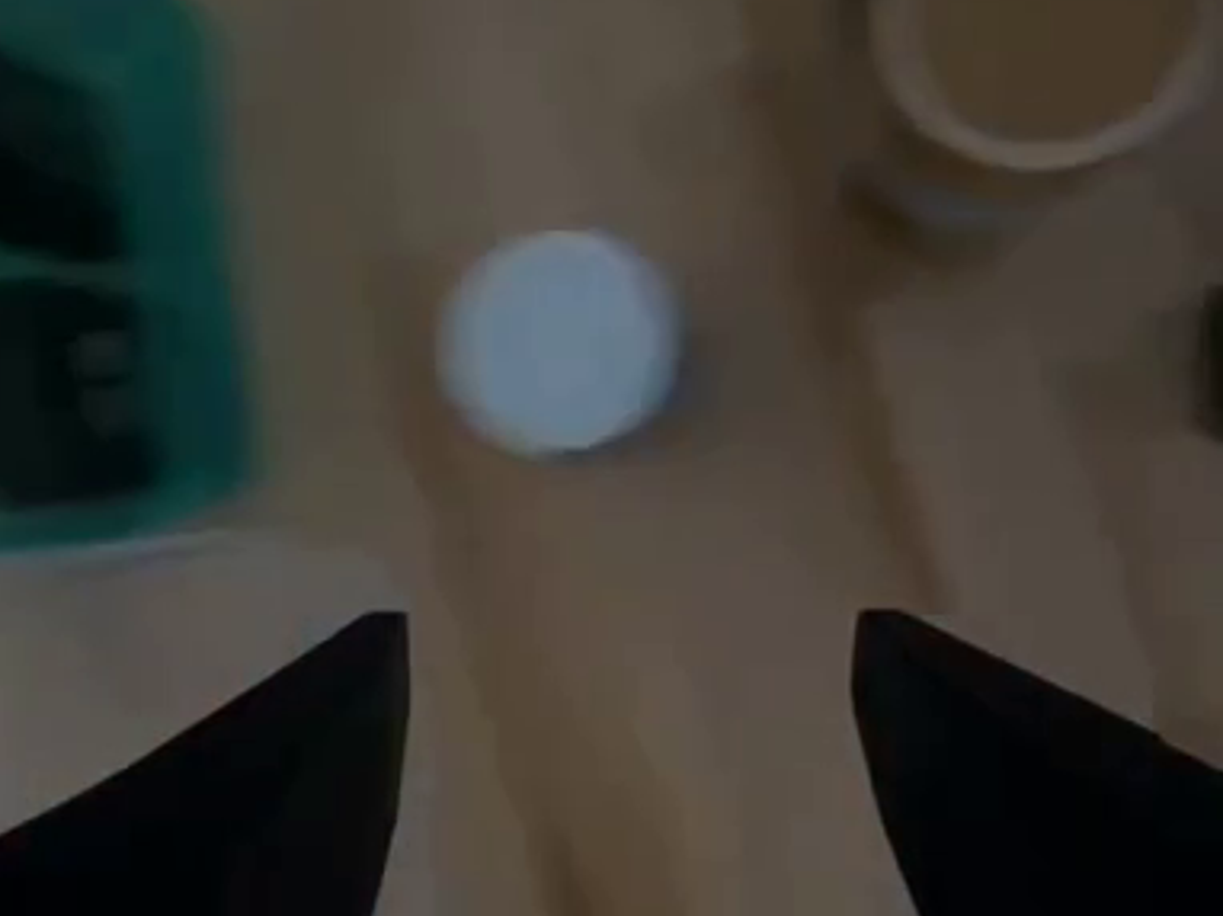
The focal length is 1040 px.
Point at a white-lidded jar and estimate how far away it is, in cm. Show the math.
Position in the image: (561, 344)
Edge pixels: (560, 232), (560, 453)
Span in the image = 453 - 232 = 221 px
Actual span ≈ 4.5 cm
Depth = focal length · actual span / span in the image = 1040 · 4.5 / 221 = 21.2 cm
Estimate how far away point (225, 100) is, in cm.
34.0
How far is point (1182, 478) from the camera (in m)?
0.288
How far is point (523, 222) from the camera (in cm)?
32.2
